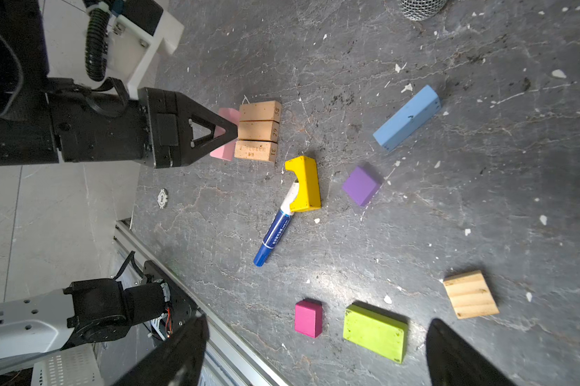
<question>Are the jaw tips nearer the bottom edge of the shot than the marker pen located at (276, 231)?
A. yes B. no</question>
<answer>A. yes</answer>
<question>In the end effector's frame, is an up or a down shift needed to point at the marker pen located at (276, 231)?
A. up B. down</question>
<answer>B. down</answer>
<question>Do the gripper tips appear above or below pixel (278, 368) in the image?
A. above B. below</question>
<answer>A. above</answer>
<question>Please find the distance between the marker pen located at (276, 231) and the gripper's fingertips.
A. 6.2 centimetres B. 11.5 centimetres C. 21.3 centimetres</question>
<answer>C. 21.3 centimetres</answer>
